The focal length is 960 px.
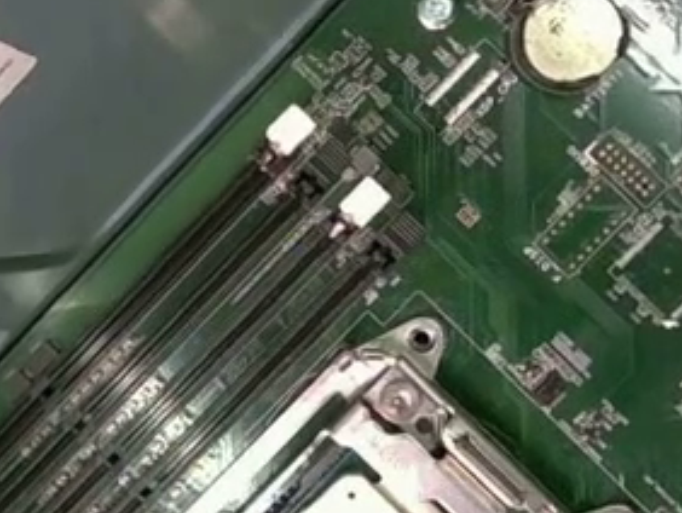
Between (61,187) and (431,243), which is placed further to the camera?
(431,243)

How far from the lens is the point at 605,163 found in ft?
0.66

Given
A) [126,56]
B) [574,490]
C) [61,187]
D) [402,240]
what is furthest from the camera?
[574,490]

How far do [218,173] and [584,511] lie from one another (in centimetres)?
10.3

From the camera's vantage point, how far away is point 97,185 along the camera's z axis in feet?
0.55

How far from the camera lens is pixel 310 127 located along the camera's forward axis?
18.5 cm

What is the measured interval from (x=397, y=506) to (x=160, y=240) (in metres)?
0.07

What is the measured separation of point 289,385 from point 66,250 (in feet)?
0.18

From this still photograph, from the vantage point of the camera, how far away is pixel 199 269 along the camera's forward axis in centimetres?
20.2

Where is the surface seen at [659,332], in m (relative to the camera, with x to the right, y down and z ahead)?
(0.064, 0.015, 0.203)

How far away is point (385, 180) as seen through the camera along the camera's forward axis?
0.662 feet

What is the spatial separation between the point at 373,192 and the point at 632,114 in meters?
0.06

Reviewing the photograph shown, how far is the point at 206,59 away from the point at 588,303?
9.4 cm

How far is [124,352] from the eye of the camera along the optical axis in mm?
204

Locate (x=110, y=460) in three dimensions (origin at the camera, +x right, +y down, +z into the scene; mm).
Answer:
(-50, 44, 203)

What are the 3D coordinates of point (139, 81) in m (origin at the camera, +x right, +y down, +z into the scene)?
(-0.030, -0.026, 0.141)

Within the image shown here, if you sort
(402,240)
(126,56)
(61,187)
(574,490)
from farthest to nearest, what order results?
(574,490), (402,240), (61,187), (126,56)

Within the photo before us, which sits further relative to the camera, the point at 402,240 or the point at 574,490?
the point at 574,490

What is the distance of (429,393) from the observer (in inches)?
7.86

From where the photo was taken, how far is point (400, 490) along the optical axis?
19.7cm

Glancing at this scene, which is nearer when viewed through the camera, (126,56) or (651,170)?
(126,56)

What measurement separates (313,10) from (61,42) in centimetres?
9.8

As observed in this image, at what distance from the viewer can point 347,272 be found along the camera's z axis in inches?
7.84
